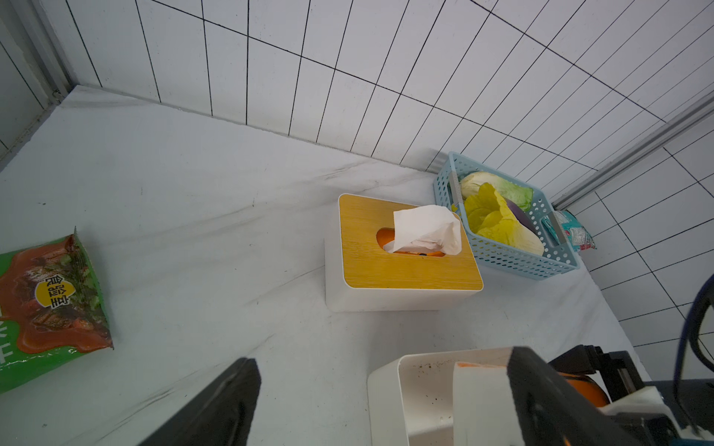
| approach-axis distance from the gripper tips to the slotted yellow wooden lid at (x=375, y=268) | 18.5 cm |
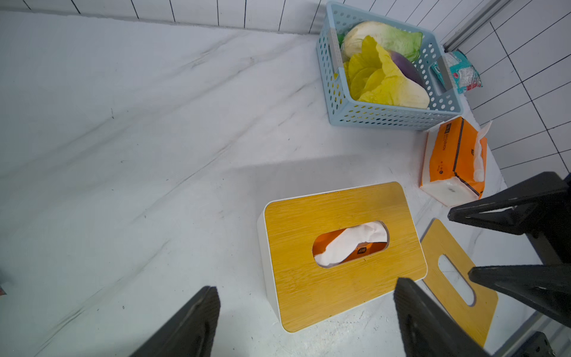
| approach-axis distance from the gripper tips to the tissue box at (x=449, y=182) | 27.9 cm |
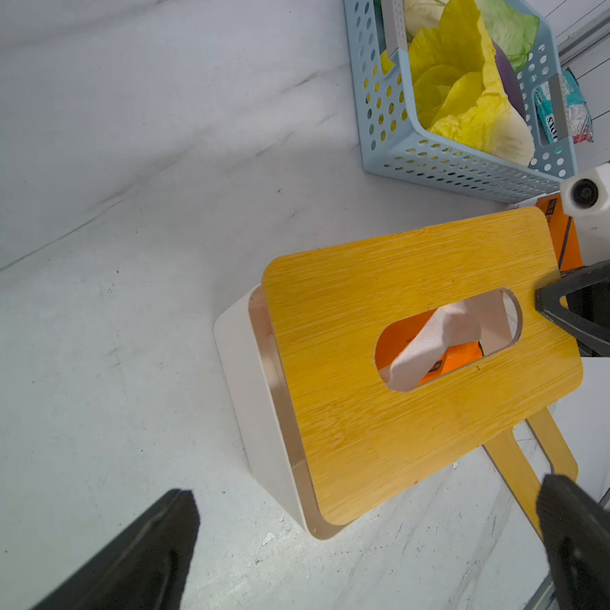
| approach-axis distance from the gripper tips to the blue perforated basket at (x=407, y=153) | 27.0 cm |
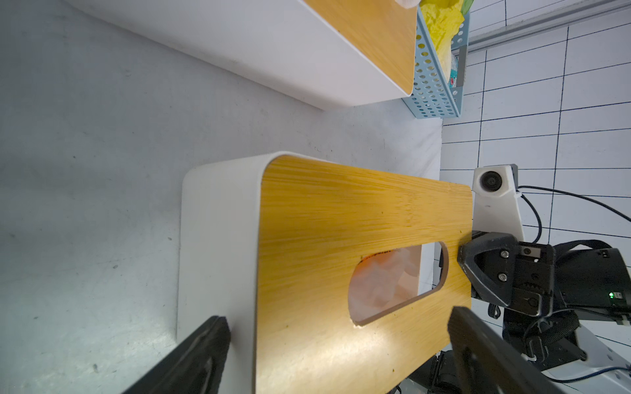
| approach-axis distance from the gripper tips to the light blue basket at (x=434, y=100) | 35.2 cm |
